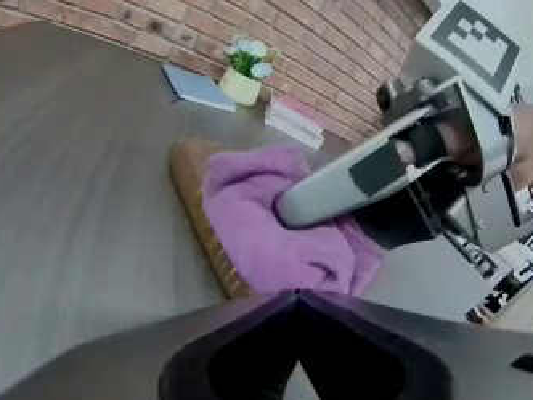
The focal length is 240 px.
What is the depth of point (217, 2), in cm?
60.3
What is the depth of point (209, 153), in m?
0.254
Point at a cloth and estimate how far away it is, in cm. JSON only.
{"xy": [331, 256], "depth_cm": 12.8}
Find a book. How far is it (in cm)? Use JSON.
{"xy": [196, 89], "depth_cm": 54.1}
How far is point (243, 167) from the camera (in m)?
0.142
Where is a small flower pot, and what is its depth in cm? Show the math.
Pixel: (243, 89)
Endpoints: (221, 78), (258, 97)
Size in the image = sqrt((258 - 221)^2 + (97 - 78)^2) = 42 px
True size ≈ 11.8 cm
Distance = focal length * true size / size in the image = 240 * 11.8 / 42 = 67.4 cm
